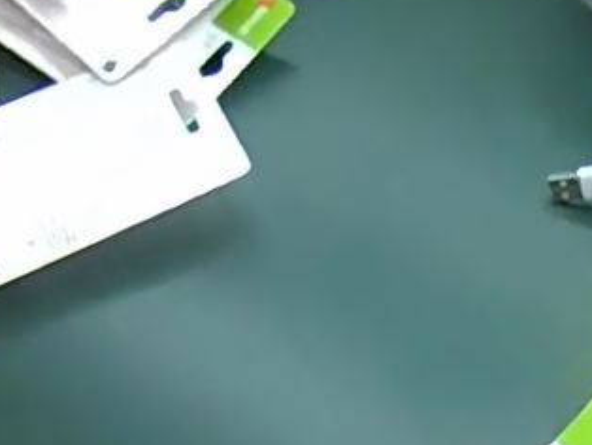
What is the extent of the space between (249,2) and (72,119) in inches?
4.05

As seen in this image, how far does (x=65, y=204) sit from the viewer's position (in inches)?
18.53

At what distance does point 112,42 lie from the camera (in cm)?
51.8

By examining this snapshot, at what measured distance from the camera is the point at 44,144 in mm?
500

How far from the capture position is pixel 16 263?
45.8 centimetres

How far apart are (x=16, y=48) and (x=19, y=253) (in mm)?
131

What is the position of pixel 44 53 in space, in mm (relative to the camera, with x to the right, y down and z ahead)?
(-122, -81, 543)

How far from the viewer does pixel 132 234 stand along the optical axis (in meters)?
0.46

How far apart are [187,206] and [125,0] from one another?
12.2cm

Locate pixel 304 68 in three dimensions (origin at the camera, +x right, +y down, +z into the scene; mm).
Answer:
(5, -75, 541)

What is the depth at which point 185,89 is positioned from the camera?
0.51m

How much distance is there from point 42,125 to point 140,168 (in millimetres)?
62

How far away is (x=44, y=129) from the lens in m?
0.51

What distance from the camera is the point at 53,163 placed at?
1.601 feet

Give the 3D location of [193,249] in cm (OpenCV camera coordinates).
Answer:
(-4.5, 1.3, 47.4)

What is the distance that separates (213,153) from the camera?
471 mm
